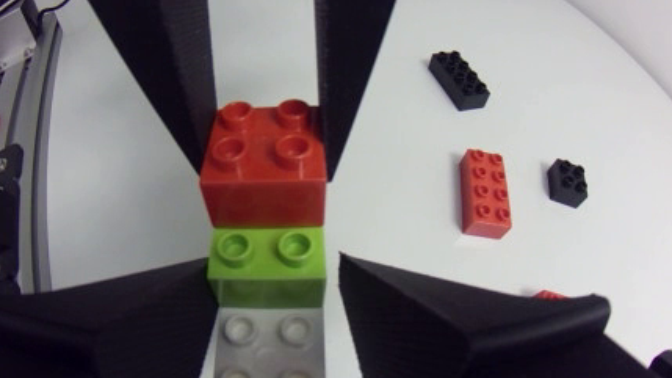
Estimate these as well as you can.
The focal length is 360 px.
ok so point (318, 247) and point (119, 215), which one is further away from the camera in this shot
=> Point (119, 215)
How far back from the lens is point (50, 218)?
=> 21.1cm
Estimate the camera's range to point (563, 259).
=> 23.4cm
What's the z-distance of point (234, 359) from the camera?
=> 8.7cm
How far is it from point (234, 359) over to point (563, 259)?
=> 25.3cm
